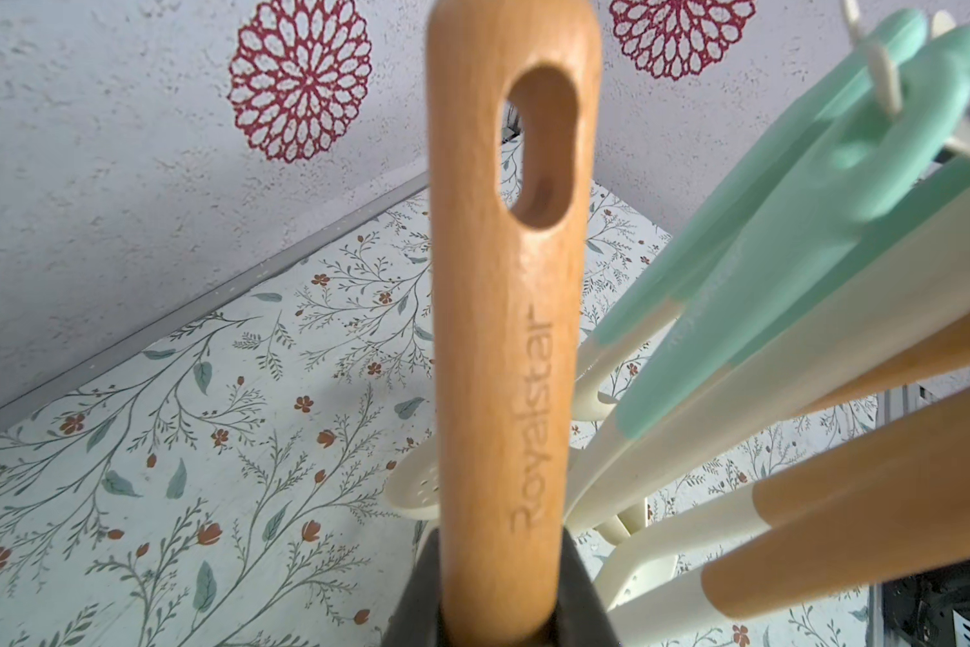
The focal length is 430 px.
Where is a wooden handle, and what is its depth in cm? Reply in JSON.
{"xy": [514, 42], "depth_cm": 4.5}
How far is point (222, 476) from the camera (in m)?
0.362
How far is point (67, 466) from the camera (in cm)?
33.9
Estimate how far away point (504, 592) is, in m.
0.060
